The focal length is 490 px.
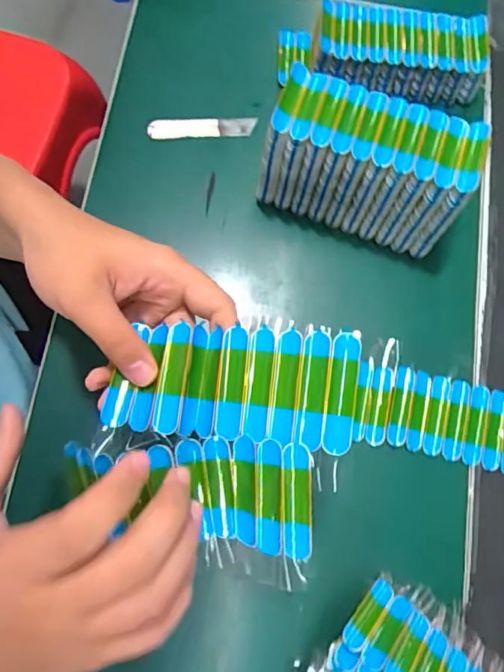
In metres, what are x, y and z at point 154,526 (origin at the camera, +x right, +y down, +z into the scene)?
(-0.044, 0.085, 0.221)

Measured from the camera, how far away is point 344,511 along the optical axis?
0.380 meters

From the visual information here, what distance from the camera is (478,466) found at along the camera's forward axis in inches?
15.28

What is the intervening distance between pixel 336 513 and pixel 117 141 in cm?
37.0

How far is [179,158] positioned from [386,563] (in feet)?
1.241

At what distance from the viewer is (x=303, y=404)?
0.261m

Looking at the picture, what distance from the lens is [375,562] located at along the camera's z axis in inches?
14.53

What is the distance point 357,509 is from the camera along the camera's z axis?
380mm

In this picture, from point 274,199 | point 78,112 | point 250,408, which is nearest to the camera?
point 250,408

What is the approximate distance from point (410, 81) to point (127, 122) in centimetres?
26.0

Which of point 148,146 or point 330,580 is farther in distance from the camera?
point 148,146

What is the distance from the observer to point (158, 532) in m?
0.221

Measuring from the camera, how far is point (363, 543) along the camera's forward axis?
0.373 meters

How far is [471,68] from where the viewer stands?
0.441 meters

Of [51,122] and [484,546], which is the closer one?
[484,546]

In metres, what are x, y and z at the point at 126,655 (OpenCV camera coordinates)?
(-0.058, 0.147, 0.227)

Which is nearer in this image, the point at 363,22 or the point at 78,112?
the point at 363,22

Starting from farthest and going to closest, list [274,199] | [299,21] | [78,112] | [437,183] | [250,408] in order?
1. [78,112]
2. [299,21]
3. [274,199]
4. [437,183]
5. [250,408]

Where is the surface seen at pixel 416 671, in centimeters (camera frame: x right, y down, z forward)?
(10.4, 21.3, 31.3)

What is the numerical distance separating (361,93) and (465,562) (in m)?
0.361

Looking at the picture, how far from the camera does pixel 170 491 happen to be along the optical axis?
0.768 ft

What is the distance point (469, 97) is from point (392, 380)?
0.916 feet
